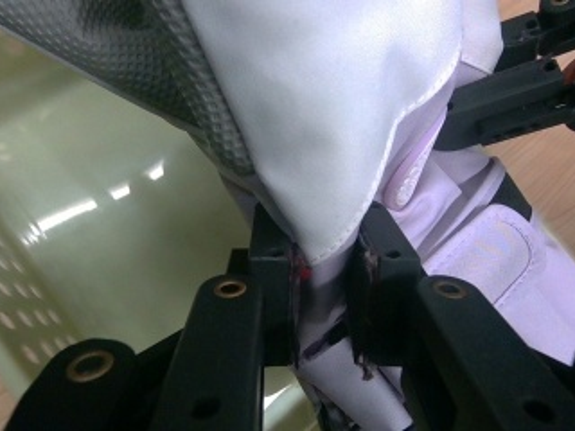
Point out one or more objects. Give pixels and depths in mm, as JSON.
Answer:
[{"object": "white fabric", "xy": [329, 142], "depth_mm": 70}]

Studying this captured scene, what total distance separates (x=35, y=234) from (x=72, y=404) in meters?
0.192

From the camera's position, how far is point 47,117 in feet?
0.733

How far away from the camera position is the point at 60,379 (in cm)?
5.2

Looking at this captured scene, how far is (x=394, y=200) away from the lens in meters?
0.100

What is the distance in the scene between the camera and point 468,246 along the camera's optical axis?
11.8cm

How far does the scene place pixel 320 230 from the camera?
7.6cm

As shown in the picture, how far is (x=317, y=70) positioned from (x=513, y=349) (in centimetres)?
5.3

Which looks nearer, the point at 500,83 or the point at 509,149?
the point at 500,83

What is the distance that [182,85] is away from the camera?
0.237ft

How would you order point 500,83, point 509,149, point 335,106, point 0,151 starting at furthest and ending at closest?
point 509,149 → point 0,151 → point 500,83 → point 335,106

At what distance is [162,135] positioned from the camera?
0.239m

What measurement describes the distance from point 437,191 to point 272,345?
0.244 ft

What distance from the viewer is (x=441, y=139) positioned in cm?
12.4

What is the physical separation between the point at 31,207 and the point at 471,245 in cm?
21.6

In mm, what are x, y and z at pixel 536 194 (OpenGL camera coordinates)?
(189, 16, -298)

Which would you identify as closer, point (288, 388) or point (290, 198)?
point (290, 198)

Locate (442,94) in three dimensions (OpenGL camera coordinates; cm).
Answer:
(3.2, 2.5, -8.1)
